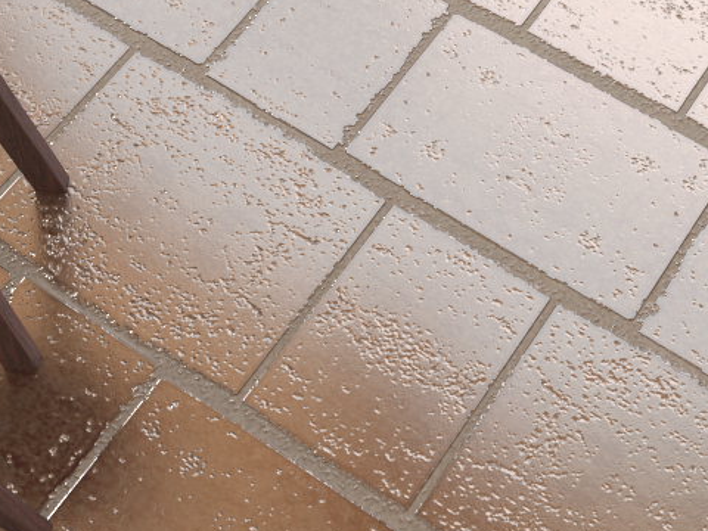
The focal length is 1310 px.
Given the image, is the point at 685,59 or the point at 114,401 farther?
the point at 685,59

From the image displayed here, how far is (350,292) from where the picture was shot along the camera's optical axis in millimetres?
2008

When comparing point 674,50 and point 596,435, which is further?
point 674,50

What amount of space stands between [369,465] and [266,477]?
0.15 metres

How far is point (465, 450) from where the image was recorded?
1.90 metres

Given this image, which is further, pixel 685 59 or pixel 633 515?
pixel 685 59

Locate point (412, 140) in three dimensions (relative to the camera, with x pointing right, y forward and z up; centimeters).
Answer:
(9, 213, 20)

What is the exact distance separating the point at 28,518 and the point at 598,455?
2.65 ft

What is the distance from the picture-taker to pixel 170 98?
216cm

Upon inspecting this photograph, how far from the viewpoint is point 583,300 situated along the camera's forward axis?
6.61 ft

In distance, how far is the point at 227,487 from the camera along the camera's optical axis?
1.86 m

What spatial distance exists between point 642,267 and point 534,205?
0.63 feet

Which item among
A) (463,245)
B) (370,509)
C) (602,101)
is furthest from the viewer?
(602,101)

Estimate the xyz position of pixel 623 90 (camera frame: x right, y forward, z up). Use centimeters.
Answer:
(45, 219, 29)

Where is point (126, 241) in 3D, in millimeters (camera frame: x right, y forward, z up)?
(-357, 2035, 38)

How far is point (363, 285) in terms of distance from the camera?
2.02m

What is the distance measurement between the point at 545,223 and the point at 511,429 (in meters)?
0.35

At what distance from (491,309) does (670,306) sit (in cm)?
27

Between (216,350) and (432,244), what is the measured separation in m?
0.38

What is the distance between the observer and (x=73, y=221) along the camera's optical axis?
6.72 ft

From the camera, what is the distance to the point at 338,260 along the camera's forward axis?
2033mm

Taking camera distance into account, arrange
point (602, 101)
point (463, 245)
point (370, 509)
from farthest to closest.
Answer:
point (602, 101) → point (463, 245) → point (370, 509)

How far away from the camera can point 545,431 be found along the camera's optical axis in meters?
1.92
